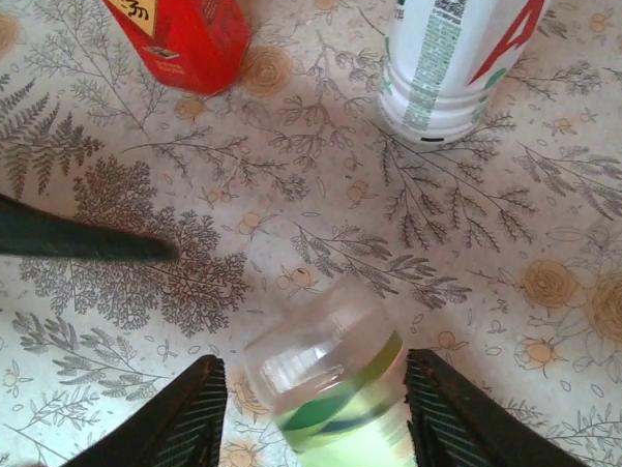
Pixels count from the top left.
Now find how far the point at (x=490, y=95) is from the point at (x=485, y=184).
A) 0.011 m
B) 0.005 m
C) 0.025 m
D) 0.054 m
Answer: D
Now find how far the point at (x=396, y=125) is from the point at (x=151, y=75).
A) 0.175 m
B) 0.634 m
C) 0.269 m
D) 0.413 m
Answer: A
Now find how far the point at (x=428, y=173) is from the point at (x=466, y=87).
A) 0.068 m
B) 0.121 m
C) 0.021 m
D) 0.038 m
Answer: A
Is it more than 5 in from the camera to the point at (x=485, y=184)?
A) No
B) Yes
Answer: B
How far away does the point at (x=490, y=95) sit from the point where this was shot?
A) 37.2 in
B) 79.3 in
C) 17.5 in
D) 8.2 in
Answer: D
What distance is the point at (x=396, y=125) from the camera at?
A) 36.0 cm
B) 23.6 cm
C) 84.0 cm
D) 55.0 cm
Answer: B
